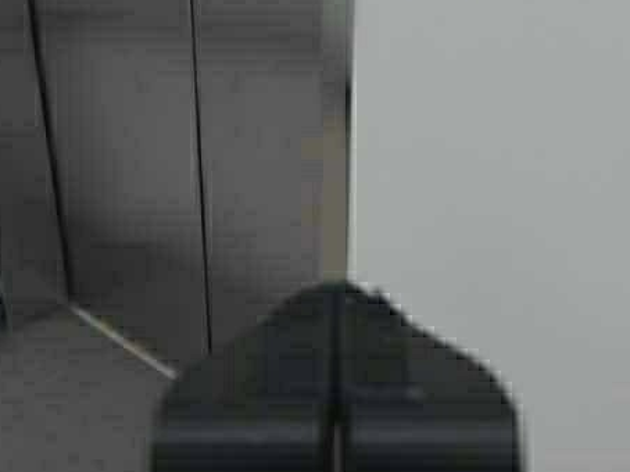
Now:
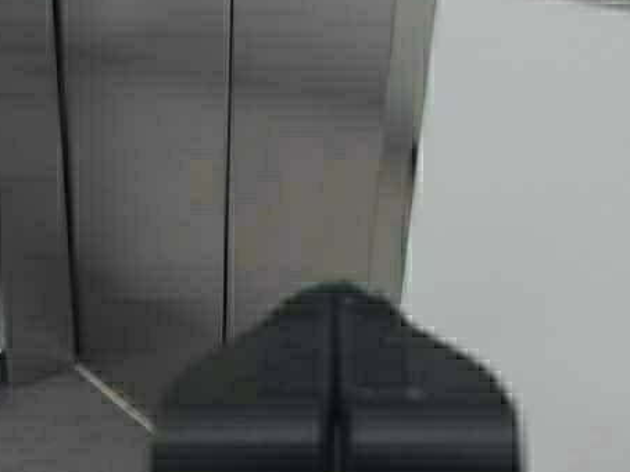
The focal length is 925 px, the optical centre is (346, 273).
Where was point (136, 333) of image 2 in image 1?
[123, 272]
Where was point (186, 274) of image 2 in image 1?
[165, 211]
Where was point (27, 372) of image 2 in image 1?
[25, 315]
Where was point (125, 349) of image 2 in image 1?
[114, 288]
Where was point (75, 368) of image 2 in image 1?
[69, 308]
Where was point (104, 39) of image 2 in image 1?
out of view
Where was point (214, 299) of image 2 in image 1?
[192, 232]
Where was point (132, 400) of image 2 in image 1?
[126, 333]
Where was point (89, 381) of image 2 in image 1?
[82, 317]
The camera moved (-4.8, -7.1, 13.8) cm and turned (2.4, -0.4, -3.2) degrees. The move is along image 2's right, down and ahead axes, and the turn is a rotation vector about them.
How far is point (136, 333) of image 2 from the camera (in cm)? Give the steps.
Match in image 1: (123, 272)
Lens distortion: small
Corrected for the turn = (123, 272) rotated by (-2.4, 0.4, 3.2) degrees = (129, 298)
Parallax in y = 298 - 333 = -35 px
Pixels from centre = 298 - 273 = 25 px
Depth = (focal length * move down - pixels from centre * move ahead) / parallax = (925 * (-7.1) - 25 * 13.8) / (-35) = (-6567.5 - 345) / (-35) = -6912.5 / (-35) = 197.5 cm
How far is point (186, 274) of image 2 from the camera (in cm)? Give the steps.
Match in image 1: (165, 211)
Lens distortion: small
Corrected for the turn = (165, 211) rotated by (-2.4, 0.4, 3.2) degrees = (175, 240)
Parallax in y = 240 - 274 = -34 px
Pixels from centre = 240 - 273 = -33 px
Depth = (focal length * move down - pixels from centre * move ahead) / parallax = (925 * (-7.1) - (-33) * 13.8) / (-34) = (-6567.5 - (-455.4)) / (-34) = -6112.1 / (-34) = 179.8 cm
